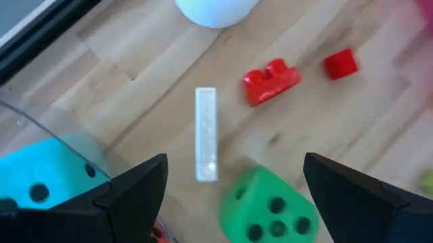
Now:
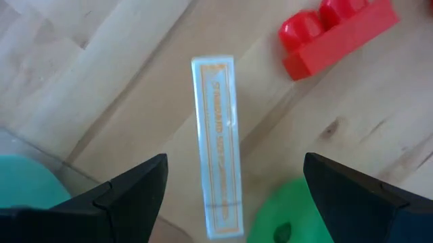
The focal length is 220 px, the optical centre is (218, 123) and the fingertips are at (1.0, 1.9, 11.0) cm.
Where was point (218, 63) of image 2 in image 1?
[208, 89]
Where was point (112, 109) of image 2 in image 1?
[143, 116]
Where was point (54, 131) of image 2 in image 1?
[106, 127]
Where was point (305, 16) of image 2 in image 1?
[255, 72]
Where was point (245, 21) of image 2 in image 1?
[224, 73]
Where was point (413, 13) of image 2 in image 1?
[316, 75]
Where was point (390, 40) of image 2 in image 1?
[306, 88]
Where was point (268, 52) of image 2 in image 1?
[237, 91]
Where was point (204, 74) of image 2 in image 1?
[202, 94]
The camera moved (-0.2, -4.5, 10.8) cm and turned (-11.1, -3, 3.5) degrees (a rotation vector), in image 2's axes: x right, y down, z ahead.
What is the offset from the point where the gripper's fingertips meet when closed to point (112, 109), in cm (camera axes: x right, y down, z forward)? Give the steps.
Match in image 1: (143, 116)
Lens distortion: small
Corrected for the turn = (143, 116) rotated by (11.1, 3, -3.5) degrees = (153, 77)
Disparity in x = 153 − 112 = 41 px
Pixels from centre = 153 − 218 = -65 px
Depth = (focal length × move right − pixels from centre × move ahead) / disparity = (220 × (-0.2) − (-65) × 10.8) / 41 = (-44 − (-702)) / 41 = 658 / 41 = 16.0 cm
Right of the camera = (x − centre x) × depth / focal length = (112 − 218) × 16.0 / 220 = -7.7 cm
Down from the camera = (y − centre y) × depth / focal length = (109 − 123) × 16.0 / 220 = -1.0 cm
From the fingertips = (right, down, depth) − fingertips = (-7.7, -1.0, 16.0) − (1.0, 1.9, 11.0) = (-8.7, -2.9, 5.0) cm
Would closing now pinch that exact spot? no
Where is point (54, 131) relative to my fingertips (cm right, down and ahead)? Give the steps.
Match in image 1: (106, 127)
Lens distortion: small
Corrected for the turn = (106, 127) rotated by (11.1, 3, -3.5) degrees = (118, 91)
Disparity in x = 118 − 54 = 64 px
Pixels from centre = 118 − 218 = -100 px
Depth = (focal length × move right − pixels from centre × move ahead) / disparity = (220 × (-0.2) − (-100) × 10.8) / 64 = (-44 − (-1080)) / 64 = 1036 / 64 = 16.2 cm
Right of the camera = (x − centre x) × depth / focal length = (54 − 218) × 16.2 / 220 = -12.1 cm
Down from the camera = (y − centre y) × depth / focal length = (131 − 123) × 16.2 / 220 = 0.6 cm
From the fingertips = (right, down, depth) − fingertips = (-12.1, 0.6, 16.2) − (1.0, 1.9, 11.0) = (-13.1, -1.3, 5.2) cm
Would closing now pinch that exact spot? no
